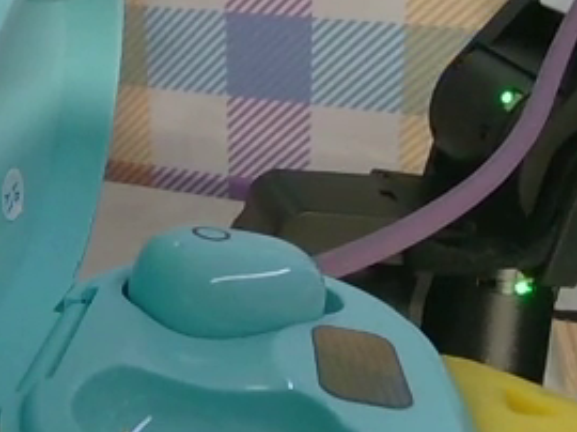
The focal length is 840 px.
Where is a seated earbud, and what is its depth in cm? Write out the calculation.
Pixel: (225, 283)
Endpoints: (129, 276), (323, 292)
Span in pixels = √((323 - 129)² + (292 - 276)²) = 195 px
Physical span ≈ 2.0 cm
Depth = focal length · physical span / span in pixels = 840 · 2.0 / 195 = 8.6 cm
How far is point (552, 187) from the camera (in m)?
0.268
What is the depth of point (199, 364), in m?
0.073
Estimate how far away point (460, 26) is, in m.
0.755
